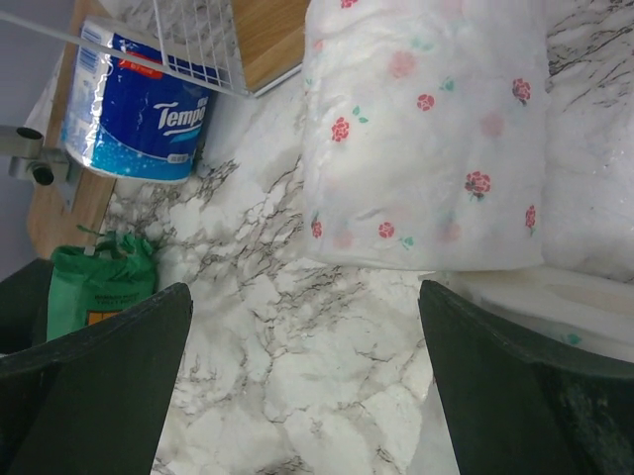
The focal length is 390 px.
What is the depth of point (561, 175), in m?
0.198
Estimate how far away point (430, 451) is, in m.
0.159
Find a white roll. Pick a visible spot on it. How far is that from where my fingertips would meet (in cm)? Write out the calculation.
Where the fingertips would meet: pixel (303, 291), depth ≈ 14.9 cm
White roll: pixel (428, 99), depth ≈ 13.6 cm
Ahead = object depth - fingertip depth = 13.6 - 14.9 = -1.3 cm
Right of the fingertips ≈ 4.4 cm
Down from the fingertips ≈ -6.9 cm
Distance = √(ahead² + right² + down²) = √((-1.3)² + 4.4² + (-6.9)²) = 8.3 cm
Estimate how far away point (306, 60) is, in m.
0.174
